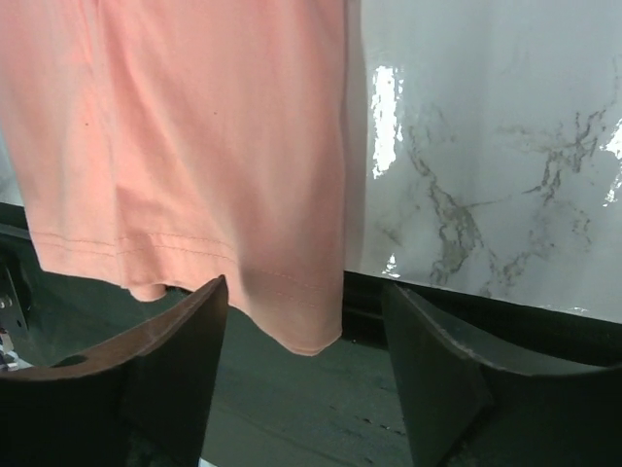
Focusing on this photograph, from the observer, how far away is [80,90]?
187 mm

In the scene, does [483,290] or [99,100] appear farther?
[99,100]

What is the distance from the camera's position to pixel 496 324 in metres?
0.124

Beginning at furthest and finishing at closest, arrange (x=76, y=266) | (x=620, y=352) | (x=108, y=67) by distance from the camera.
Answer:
(x=76, y=266)
(x=108, y=67)
(x=620, y=352)

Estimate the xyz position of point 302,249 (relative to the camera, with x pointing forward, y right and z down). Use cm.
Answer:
(13.6, -0.2, 0.5)

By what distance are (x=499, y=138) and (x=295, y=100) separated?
6.5cm

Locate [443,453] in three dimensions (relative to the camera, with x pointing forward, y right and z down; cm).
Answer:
(8.5, 3.0, 5.0)

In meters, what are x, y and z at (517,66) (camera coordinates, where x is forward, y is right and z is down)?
(0.098, 0.055, -0.044)

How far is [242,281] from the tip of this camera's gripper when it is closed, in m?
0.026

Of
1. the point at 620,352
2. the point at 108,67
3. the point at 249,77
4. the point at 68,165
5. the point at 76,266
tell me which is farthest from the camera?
the point at 76,266

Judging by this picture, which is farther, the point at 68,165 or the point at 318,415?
the point at 68,165

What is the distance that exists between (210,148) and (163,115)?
0.031 meters

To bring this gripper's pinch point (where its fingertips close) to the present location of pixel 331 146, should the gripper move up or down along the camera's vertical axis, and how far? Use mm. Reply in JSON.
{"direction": "up", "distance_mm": 50}

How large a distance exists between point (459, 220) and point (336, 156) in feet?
0.146

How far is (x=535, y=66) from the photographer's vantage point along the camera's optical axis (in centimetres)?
9.6

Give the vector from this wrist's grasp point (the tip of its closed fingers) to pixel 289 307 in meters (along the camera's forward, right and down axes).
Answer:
(-0.005, -0.006, 0.007)

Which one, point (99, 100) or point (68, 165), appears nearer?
point (99, 100)

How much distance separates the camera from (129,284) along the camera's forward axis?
197mm

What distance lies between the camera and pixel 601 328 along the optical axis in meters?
0.110

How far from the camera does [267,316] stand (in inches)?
5.94

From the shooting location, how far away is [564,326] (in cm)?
11.4

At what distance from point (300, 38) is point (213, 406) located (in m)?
0.198

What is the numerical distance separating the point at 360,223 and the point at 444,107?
0.047 meters

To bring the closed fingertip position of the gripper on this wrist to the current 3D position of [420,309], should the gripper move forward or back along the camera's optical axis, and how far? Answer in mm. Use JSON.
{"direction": "back", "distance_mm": 41}

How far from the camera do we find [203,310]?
0.116 metres

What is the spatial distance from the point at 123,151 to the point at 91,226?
6.2cm

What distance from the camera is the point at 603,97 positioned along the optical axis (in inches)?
3.62
